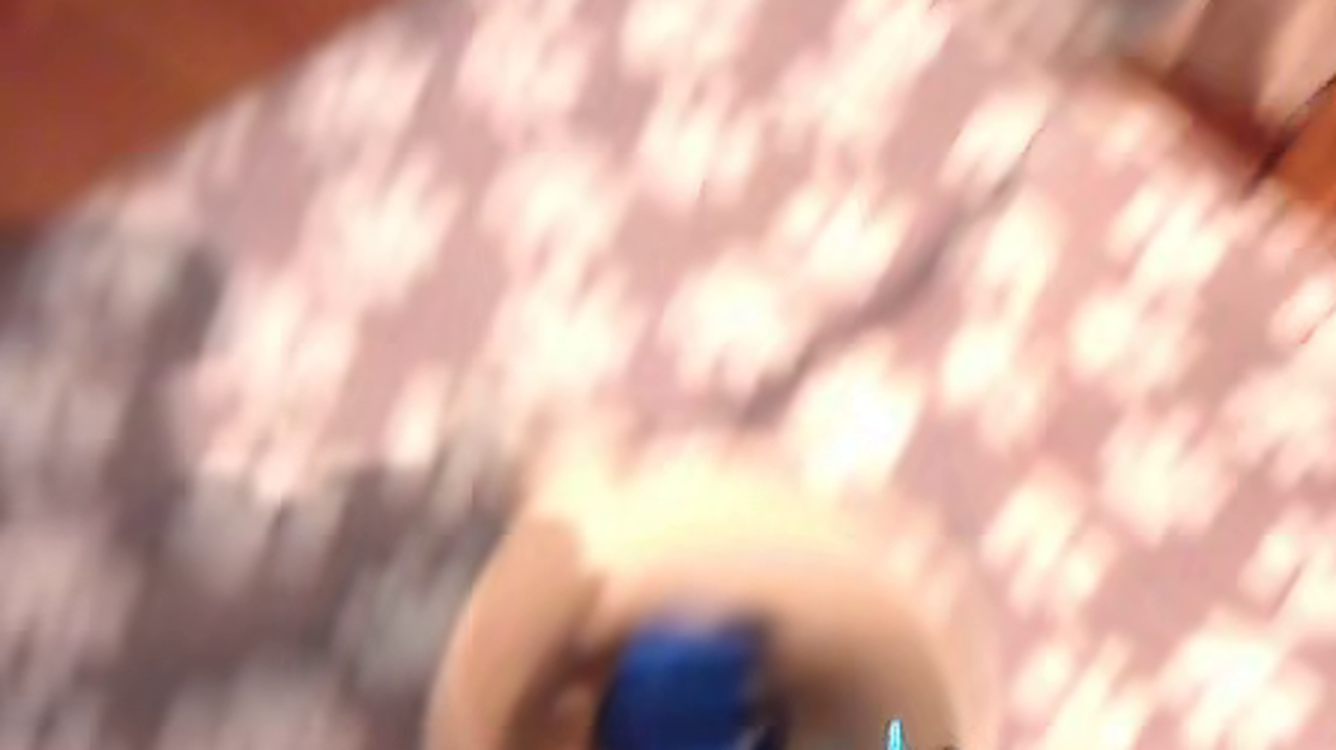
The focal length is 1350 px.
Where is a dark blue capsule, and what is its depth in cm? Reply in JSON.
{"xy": [694, 721], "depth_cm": 23.2}
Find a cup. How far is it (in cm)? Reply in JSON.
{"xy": [497, 640], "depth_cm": 20.7}
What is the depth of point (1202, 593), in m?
0.32
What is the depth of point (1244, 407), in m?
0.35
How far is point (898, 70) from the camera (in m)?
0.38
